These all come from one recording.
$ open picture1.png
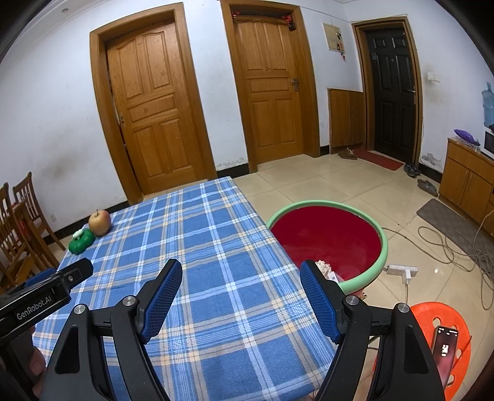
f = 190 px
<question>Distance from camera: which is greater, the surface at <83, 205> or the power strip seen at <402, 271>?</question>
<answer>The surface at <83, 205></answer>
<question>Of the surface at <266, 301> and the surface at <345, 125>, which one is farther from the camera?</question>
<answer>The surface at <345, 125></answer>
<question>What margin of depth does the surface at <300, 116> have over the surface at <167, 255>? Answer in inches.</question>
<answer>71.3 inches</answer>
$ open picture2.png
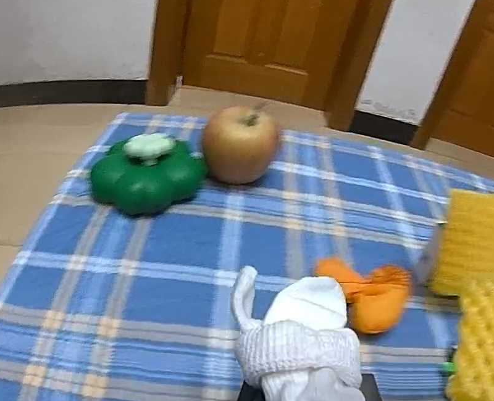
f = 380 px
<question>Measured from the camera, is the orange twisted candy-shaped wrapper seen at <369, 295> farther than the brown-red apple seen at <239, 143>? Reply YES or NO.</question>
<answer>NO</answer>
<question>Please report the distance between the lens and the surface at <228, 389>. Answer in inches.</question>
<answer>7.1 inches</answer>
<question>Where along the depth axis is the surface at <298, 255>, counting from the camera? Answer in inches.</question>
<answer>10.7 inches</answer>
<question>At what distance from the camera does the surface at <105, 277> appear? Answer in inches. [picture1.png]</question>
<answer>11.1 inches</answer>
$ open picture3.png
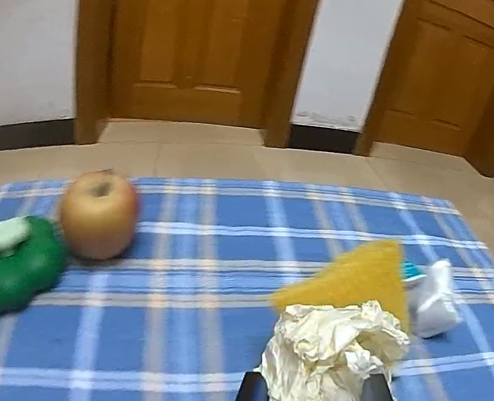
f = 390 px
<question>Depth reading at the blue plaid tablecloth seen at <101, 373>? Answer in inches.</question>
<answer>8.4 inches</answer>
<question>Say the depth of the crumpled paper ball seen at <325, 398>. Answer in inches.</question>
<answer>4.2 inches</answer>
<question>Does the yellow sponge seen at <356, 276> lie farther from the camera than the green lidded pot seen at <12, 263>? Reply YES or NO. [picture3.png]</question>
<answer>NO</answer>
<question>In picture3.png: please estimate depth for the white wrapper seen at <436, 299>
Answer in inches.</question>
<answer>10.3 inches</answer>
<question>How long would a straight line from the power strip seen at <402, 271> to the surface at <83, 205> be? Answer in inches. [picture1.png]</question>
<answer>106.2 inches</answer>
